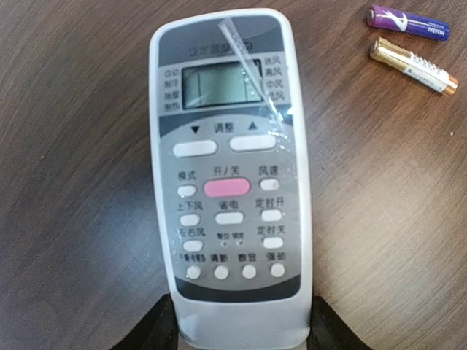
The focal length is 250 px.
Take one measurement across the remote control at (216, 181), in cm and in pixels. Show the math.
Real span: about 5.2 cm
Opposite edges: (155, 186), (308, 176)
Apparent span = sqrt((308 - 155)^2 + (186 - 176)^2) = 153 px
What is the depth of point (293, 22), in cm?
8.8
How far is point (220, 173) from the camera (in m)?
0.078
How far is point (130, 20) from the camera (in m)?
0.095
